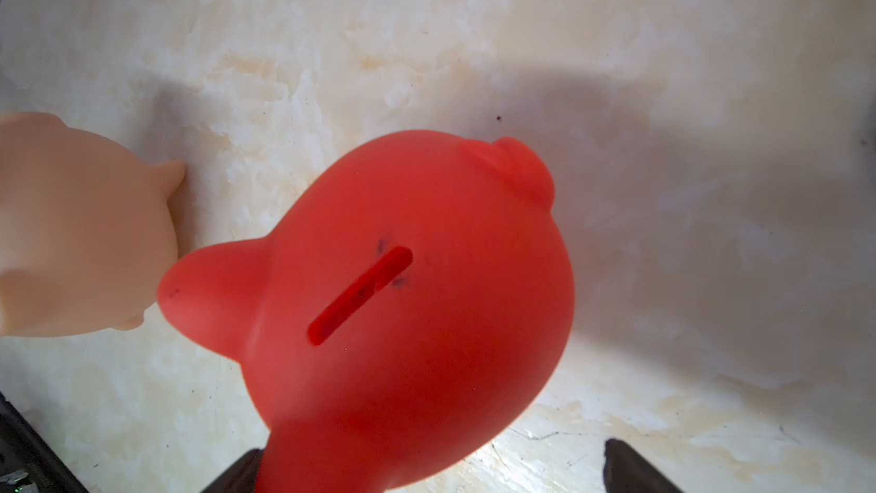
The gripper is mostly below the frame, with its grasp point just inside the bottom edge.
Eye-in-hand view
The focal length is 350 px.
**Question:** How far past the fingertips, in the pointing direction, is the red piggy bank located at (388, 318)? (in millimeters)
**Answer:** Close to 6 mm.

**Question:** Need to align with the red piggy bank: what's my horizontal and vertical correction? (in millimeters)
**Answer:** 12 mm left and 41 mm up, roughly.

